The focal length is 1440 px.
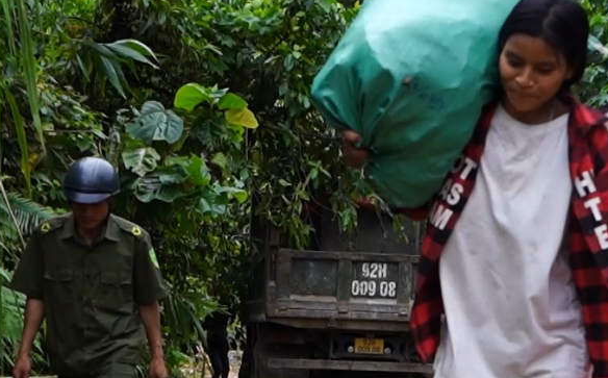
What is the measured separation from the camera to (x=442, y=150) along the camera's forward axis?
3731mm

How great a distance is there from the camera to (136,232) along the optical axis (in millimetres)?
6295

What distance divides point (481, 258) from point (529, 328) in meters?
0.22

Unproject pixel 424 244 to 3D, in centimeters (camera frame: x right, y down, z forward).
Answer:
(32, 15, 388)

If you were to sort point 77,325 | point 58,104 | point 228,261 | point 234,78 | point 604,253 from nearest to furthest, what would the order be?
point 604,253
point 77,325
point 58,104
point 234,78
point 228,261

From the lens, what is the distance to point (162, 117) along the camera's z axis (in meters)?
9.47

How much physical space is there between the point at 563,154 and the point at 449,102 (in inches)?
12.7

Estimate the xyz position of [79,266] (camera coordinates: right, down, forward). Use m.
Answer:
(-0.97, 0.33, 6.17)

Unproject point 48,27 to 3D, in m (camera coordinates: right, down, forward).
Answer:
(-1.43, -0.90, 8.10)

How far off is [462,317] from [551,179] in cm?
42

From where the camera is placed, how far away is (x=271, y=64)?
10.9 metres

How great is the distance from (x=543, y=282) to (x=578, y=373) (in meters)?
0.26

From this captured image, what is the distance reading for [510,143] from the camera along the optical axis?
3737 millimetres

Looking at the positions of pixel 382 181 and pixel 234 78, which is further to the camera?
pixel 234 78

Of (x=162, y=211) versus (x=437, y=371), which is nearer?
(x=437, y=371)

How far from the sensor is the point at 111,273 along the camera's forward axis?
619cm

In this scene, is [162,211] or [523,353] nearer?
[523,353]

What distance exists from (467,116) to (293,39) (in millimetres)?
7436

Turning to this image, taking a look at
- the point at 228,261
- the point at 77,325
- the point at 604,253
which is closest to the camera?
the point at 604,253

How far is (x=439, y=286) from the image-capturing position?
3831 millimetres

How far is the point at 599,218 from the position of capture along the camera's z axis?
143 inches

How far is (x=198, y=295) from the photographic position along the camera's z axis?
10850mm

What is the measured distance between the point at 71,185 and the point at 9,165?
7.36 feet
